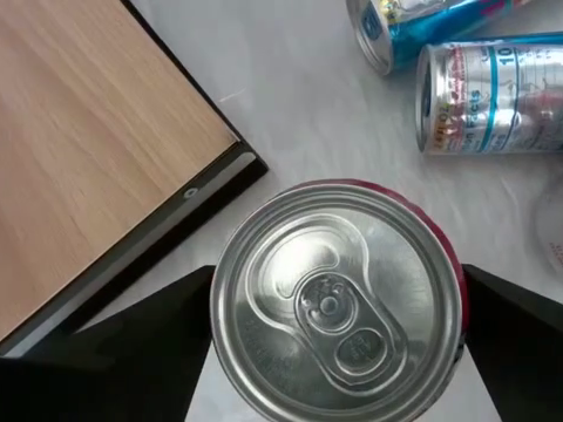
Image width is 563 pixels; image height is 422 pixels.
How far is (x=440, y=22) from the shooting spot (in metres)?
0.17

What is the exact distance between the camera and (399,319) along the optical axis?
0.08m

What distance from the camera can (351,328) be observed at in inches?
3.18

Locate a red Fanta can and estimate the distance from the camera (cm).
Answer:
(336, 298), 8.2 cm

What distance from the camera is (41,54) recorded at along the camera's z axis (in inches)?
8.47

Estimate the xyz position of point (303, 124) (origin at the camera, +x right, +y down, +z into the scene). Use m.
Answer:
(0.013, -0.050, 0.222)

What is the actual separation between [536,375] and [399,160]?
0.15 meters

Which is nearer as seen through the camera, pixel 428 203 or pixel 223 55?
pixel 428 203

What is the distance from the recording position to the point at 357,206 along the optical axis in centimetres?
8.4

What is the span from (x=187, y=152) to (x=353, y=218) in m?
0.12

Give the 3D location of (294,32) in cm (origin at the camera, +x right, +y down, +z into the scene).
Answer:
(0.9, -11.1, 23.5)

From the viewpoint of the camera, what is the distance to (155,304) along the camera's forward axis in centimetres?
8.0

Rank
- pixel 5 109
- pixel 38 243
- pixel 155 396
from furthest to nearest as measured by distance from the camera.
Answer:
pixel 5 109 → pixel 38 243 → pixel 155 396

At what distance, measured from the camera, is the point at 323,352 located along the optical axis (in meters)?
0.08

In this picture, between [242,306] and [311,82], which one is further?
[311,82]

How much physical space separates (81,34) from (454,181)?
0.715 feet

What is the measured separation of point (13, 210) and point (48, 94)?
64 mm

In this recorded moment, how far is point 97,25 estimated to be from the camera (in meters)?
0.21
